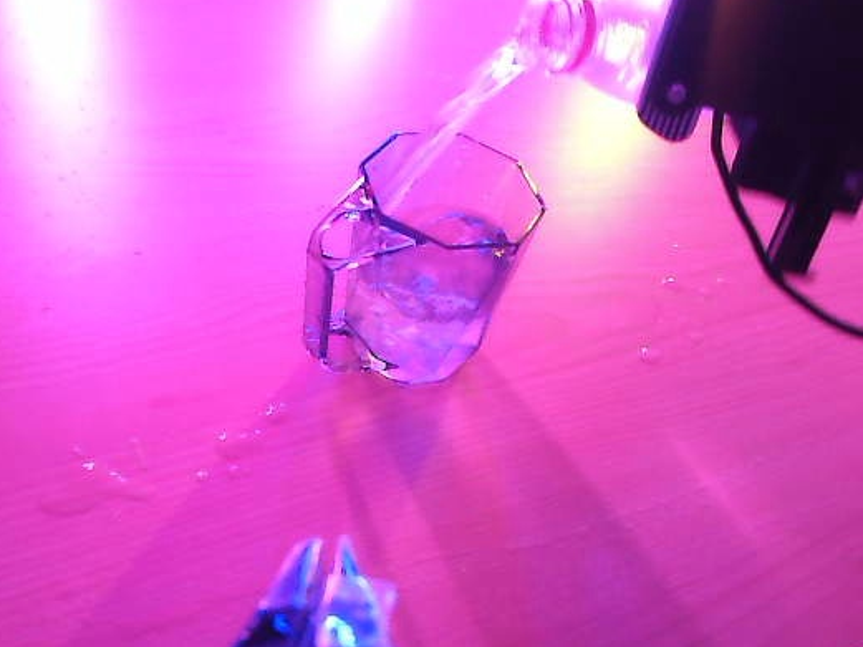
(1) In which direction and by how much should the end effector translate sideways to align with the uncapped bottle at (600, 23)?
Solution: right 9.0 centimeters
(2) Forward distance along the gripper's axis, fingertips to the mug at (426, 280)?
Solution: approximately 20.5 centimeters
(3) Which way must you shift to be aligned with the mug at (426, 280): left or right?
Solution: right
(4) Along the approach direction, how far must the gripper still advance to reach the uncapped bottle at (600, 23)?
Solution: approximately 26.1 centimeters
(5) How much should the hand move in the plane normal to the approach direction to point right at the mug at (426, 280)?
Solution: right 1.8 centimeters and down 7.4 centimeters
